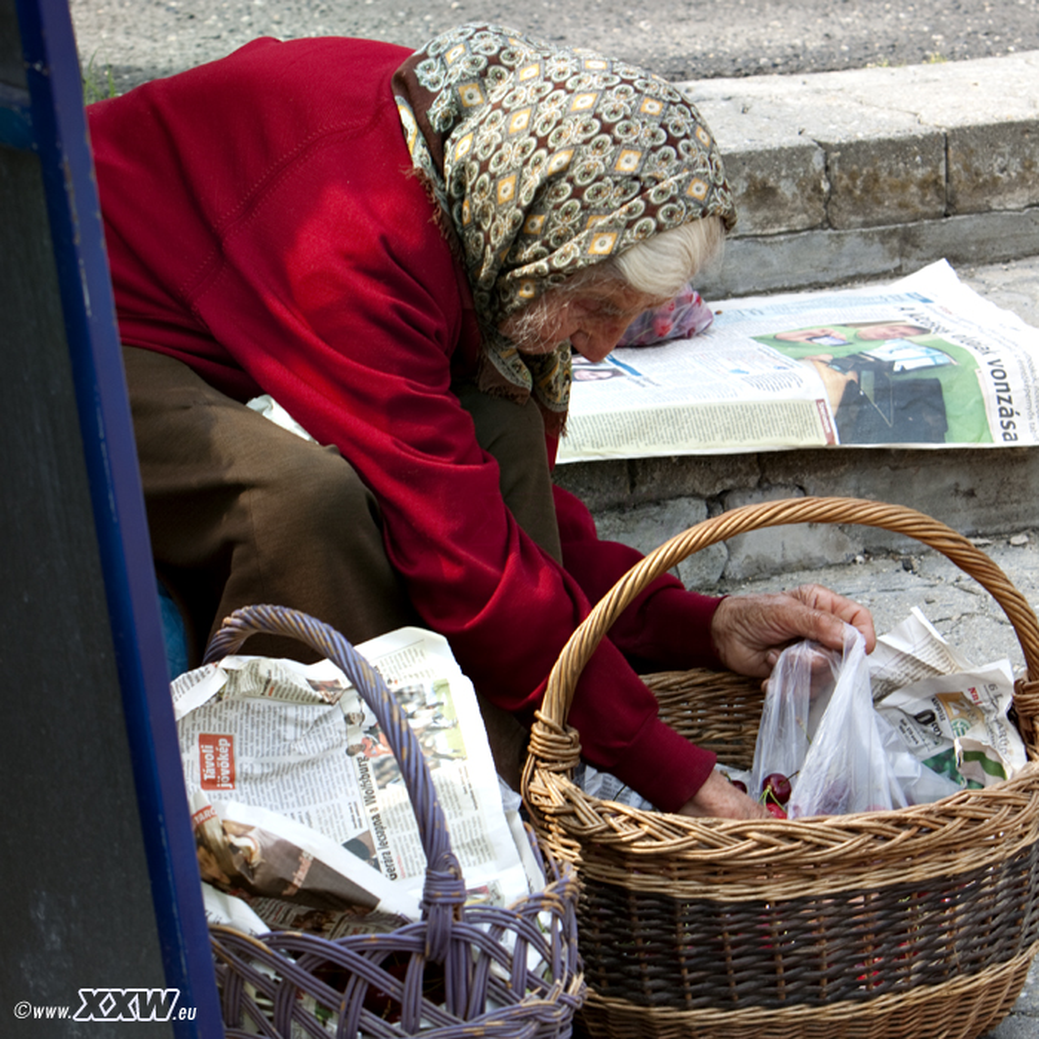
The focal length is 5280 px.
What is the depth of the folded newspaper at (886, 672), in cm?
419.1
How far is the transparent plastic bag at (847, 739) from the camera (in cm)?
413.5
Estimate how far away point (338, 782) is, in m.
3.925
